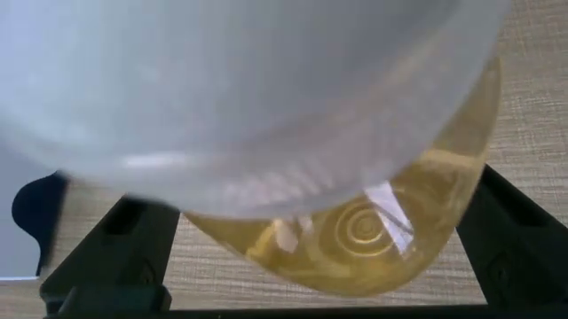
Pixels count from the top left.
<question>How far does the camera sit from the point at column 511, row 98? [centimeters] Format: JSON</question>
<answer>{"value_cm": 17.8}</answer>
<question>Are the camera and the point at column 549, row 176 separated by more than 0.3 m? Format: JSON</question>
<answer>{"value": false}</answer>
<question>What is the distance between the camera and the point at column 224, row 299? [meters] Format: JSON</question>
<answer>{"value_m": 0.186}</answer>
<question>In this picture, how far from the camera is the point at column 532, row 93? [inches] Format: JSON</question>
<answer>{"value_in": 6.9}</answer>
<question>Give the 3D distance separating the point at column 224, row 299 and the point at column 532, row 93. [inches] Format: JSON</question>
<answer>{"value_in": 9.1}</answer>
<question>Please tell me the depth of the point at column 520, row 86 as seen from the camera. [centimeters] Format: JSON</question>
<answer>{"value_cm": 17.9}</answer>
